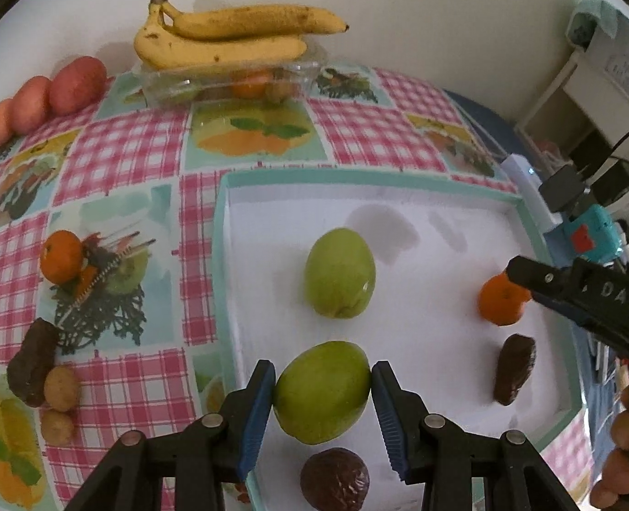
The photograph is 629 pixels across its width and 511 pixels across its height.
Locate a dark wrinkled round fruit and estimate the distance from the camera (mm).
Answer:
(334, 482), 99 mm

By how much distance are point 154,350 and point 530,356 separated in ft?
0.830

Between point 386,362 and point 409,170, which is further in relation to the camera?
point 409,170

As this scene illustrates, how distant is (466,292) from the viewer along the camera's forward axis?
0.645 feet

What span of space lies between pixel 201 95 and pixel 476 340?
12.95 inches

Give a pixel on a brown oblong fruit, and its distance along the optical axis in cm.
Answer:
(515, 369), 15.2 cm

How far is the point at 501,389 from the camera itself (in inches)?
6.07

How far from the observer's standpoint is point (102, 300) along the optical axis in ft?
0.462

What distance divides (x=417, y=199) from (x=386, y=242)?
0.183 ft

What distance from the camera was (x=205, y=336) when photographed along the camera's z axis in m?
0.147

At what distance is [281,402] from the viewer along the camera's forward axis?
100 millimetres

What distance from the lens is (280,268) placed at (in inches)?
6.75

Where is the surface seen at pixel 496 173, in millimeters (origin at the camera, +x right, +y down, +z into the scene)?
(225, -110, 289)

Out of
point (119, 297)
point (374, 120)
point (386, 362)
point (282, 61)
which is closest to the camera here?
point (386, 362)

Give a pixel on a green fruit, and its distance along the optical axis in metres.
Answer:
(322,394), 0.097 metres

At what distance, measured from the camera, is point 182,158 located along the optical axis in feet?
0.643

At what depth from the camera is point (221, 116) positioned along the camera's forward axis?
9.15 inches

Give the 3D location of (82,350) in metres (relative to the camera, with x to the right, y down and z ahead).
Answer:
(-0.146, 0.052, 0.123)

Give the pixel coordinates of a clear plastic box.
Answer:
(233,83)

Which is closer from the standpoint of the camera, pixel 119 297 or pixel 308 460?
pixel 308 460

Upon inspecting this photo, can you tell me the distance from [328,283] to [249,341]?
0.181 feet
